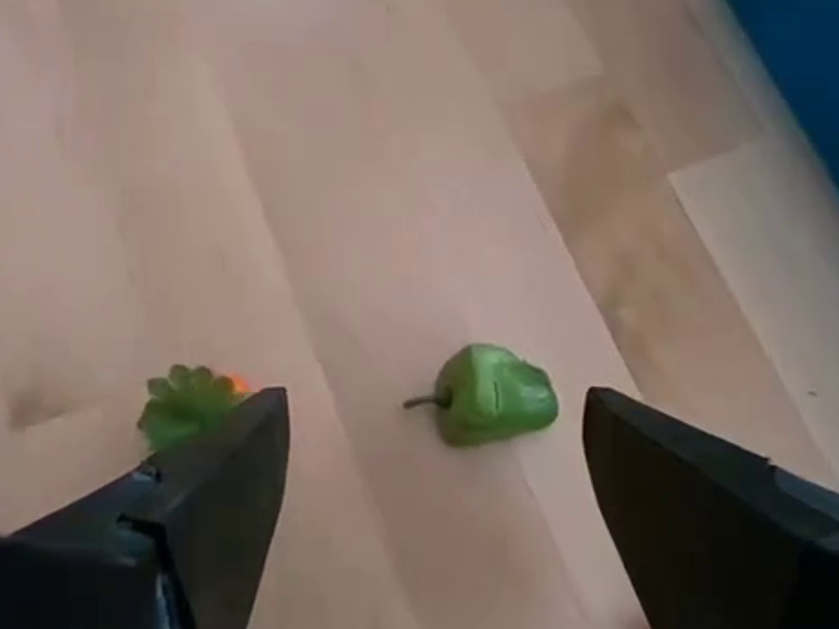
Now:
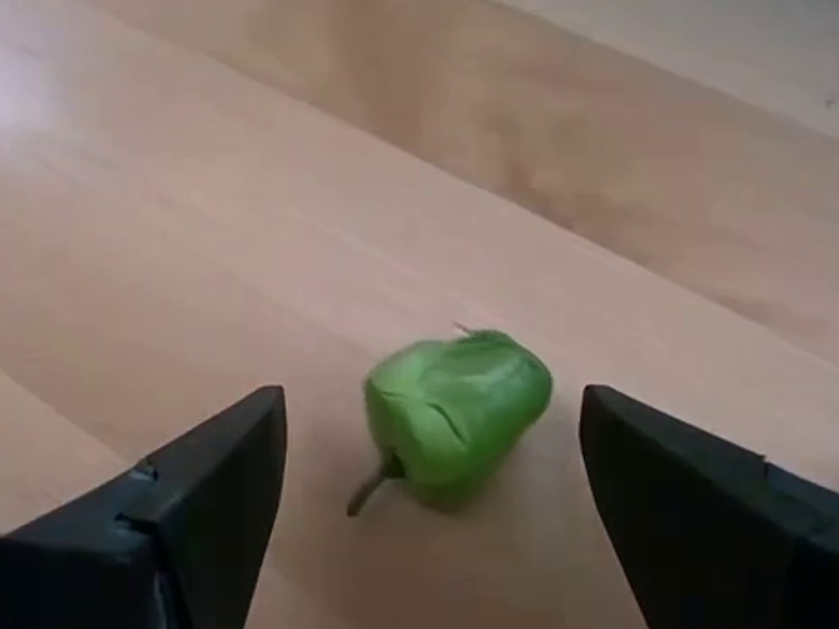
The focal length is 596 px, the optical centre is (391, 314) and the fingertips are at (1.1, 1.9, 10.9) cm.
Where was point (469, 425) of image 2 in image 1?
[504, 406]
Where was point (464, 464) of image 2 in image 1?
[490, 421]
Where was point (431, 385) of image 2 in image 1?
[498, 372]
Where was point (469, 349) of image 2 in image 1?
[527, 371]
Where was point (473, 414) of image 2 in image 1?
[509, 402]
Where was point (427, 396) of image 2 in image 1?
[494, 376]
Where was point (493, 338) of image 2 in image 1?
[542, 375]
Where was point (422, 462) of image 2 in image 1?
[470, 404]
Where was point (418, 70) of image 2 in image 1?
[604, 200]
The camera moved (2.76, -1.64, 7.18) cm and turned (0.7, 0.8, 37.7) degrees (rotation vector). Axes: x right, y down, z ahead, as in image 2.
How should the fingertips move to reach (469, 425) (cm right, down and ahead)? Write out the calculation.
Same point in image 1: (504, 406)
Lens distortion: small
With the camera's turn undone = (504, 406) rotated by (-0.7, -0.8, -37.7) degrees = (531, 327)
Parallax in y = 327 - 425 = -98 px
Pixels from centre = 327 - 314 = 13 px
Depth = (focal length × move down - pixels from centre × move ahead) / parallax = (596 × (-1.64) - 13 × 7.18) / (-98) = (-977.44 - 93.34) / (-98) = -1070.78 / (-98) = 10.9 cm
Right of the camera = (x - centre x) × depth / focal length = (469 - 391) × 10.9 / 596 = 1.4 cm
Down from the camera = (y - centre y) × depth / focal length = (425 - 314) × 10.9 / 596 = 2.0 cm
From the fingertips = (right, down, depth) - fingertips = (1.4, 2.0, 10.9) - (1.1, 1.9, 10.9) = (0.3, 0.1, 0.0) cm
Between the fingers? yes
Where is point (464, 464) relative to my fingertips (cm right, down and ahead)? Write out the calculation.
Same point in image 1: (490, 421)
Lens distortion: small
With the camera's turn undone = (490, 421) rotated by (-0.7, -0.8, -37.7) degrees = (529, 347)
Parallax in y = 347 - 464 = -117 px
Pixels from centre = 347 - 314 = 33 px
Depth = (focal length × move down - pixels from centre × move ahead) / parallax = (596 × (-1.64) - 33 × 7.18) / (-117) = (-977.44 - 236.94) / (-117) = -1214.38 / (-117) = 10.4 cm
Right of the camera = (x - centre x) × depth / focal length = (464 - 391) × 10.4 / 596 = 1.3 cm
Down from the camera = (y - centre y) × depth / focal length = (464 - 314) × 10.4 / 596 = 2.6 cm
From the fingertips = (right, down, depth) - fingertips = (1.3, 2.6, 10.4) - (1.1, 1.9, 10.9) = (0.2, 0.7, -0.5) cm
Between the fingers? yes
